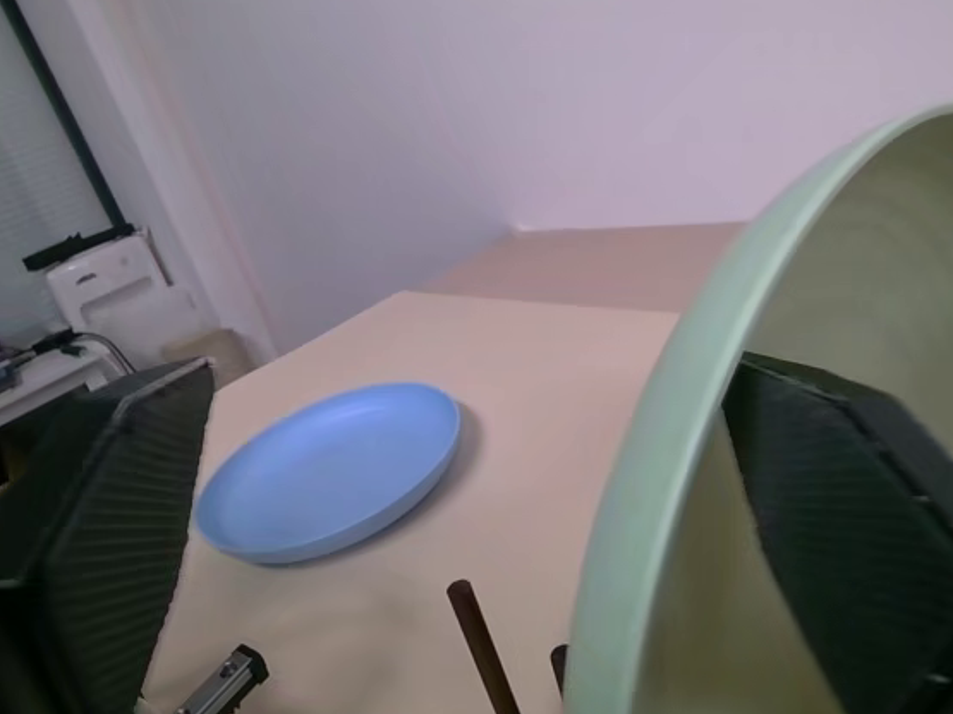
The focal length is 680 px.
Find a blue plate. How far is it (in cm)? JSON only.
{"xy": [340, 467], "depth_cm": 49.1}
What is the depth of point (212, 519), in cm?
46.2
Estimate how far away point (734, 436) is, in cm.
8.7
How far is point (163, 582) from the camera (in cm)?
7.9
